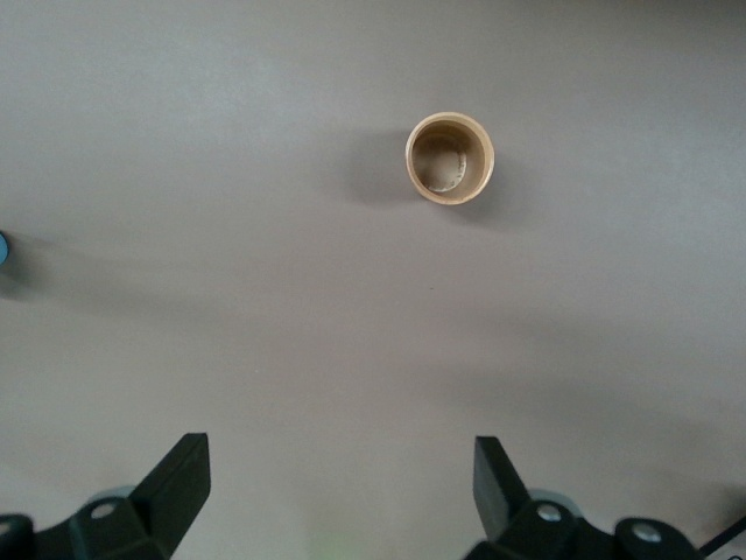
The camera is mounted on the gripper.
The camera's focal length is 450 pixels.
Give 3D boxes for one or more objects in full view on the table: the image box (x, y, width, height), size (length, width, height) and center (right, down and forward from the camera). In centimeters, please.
1. beige cup: [406, 112, 88, 93], [8.6, 7.6, 12.4], [7.5, -12.4, 47.1] cm

